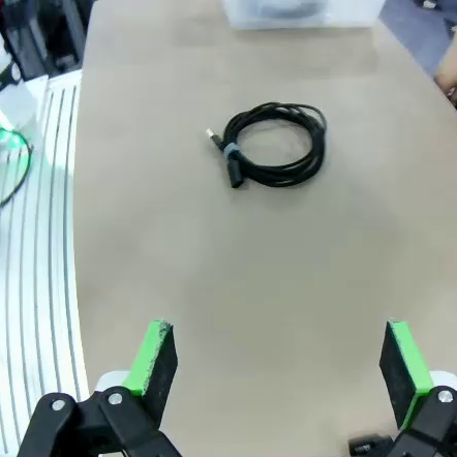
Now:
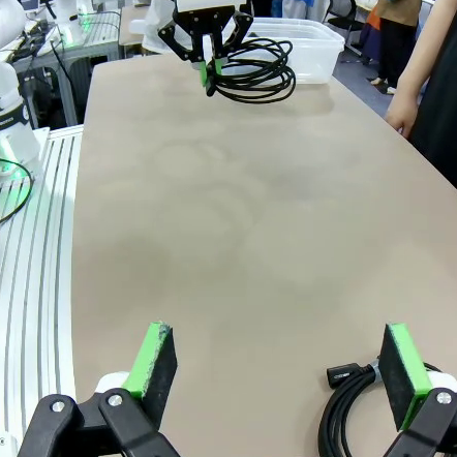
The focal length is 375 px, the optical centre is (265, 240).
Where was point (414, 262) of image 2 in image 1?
[456, 301]
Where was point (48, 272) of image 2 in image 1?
[55, 268]
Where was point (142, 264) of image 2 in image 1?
[154, 306]
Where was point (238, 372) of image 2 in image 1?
[260, 442]
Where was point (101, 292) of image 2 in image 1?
[113, 342]
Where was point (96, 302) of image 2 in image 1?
[108, 356]
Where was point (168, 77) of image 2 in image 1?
[178, 16]
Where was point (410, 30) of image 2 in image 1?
out of view
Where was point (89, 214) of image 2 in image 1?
[90, 232]
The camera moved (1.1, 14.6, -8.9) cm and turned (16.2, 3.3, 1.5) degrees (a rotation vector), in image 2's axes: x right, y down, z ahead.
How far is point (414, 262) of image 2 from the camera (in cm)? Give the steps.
In image 1: (456, 301)
Lens distortion: too large to triangulate
Estimated depth ≈ 45.7 cm
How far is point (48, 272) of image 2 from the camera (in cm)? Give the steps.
In image 1: (55, 268)
Lens distortion: too large to triangulate
Estimated depth ≈ 57.7 cm
